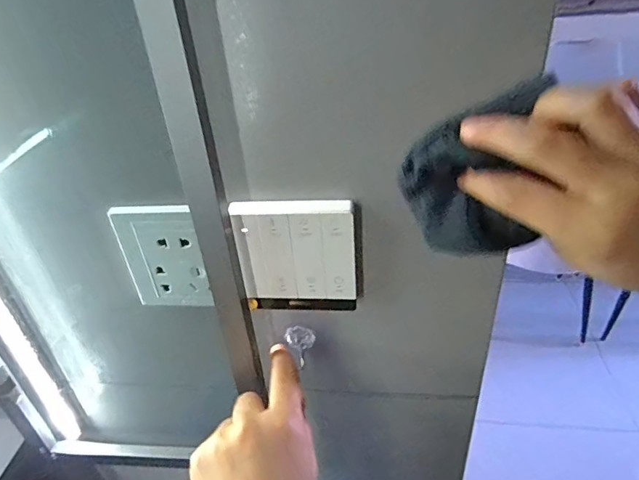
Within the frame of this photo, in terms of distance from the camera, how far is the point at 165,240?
33.5cm

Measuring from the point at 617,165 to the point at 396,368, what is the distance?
243mm

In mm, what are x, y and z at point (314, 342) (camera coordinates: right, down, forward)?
(-4, 86, 392)

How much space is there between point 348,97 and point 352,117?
12 millimetres

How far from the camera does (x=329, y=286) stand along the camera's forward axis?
33.9 centimetres

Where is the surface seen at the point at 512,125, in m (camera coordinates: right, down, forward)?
(0.098, -0.058, 0.246)

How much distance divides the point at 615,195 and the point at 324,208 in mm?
157

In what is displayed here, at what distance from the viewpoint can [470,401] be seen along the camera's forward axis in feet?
1.381

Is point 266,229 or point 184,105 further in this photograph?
point 266,229

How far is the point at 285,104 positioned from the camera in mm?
305

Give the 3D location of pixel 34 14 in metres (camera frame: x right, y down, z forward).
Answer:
(-0.290, -0.230, 0.474)

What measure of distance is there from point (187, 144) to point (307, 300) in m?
0.146

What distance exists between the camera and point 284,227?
0.313 meters

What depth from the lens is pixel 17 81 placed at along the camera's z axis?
18.96 inches

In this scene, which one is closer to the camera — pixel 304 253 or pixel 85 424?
pixel 304 253

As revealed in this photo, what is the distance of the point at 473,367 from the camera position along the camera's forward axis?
0.393m

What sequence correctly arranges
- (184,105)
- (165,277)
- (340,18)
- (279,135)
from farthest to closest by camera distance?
(165,277) > (279,135) > (340,18) > (184,105)

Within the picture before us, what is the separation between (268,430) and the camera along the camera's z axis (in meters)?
0.304

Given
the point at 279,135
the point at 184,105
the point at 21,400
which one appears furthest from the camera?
the point at 21,400

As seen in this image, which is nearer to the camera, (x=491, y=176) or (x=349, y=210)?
(x=491, y=176)

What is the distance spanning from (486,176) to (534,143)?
0.094ft

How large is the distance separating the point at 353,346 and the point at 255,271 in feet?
0.369

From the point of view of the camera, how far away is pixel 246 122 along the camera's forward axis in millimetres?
307
